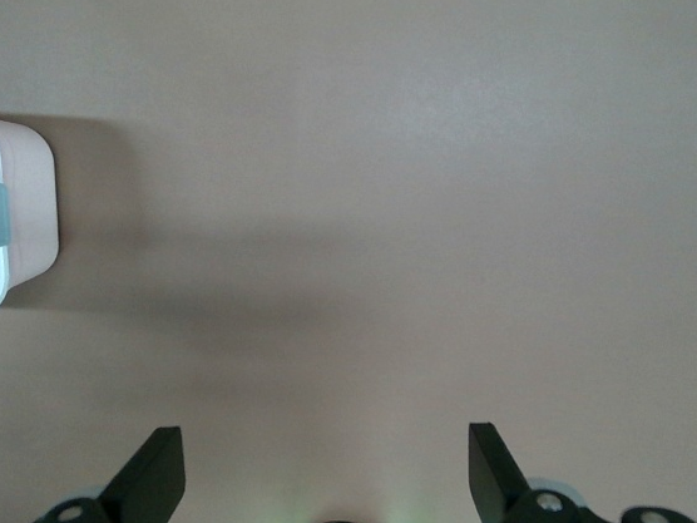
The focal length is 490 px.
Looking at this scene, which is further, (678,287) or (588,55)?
(678,287)

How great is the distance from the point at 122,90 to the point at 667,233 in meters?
0.719

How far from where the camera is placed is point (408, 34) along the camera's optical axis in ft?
1.899

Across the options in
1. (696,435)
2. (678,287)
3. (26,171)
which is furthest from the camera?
(696,435)

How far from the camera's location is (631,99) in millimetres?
581

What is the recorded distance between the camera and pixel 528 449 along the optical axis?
0.686 metres

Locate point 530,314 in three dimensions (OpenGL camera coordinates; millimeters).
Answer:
(244, -71, -644)

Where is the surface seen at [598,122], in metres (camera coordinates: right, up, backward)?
(0.310, 0.172, -0.588)

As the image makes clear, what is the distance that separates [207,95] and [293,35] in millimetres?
131

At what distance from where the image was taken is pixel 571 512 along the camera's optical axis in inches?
3.93

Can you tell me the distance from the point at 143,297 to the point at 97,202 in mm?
140

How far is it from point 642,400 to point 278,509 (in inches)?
21.50

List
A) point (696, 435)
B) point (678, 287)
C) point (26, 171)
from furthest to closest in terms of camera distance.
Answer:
point (696, 435)
point (678, 287)
point (26, 171)

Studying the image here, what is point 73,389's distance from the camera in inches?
27.70

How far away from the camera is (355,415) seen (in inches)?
27.08

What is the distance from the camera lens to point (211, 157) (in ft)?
2.042

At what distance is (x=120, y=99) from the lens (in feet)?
2.012

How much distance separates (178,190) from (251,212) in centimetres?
9.9

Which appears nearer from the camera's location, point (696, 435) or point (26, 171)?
point (26, 171)

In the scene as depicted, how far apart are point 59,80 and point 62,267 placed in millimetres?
244

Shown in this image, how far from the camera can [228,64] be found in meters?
0.597

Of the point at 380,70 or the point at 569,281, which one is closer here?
the point at 380,70

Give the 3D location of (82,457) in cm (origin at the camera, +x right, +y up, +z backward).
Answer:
(-39.6, -29.1, -72.7)
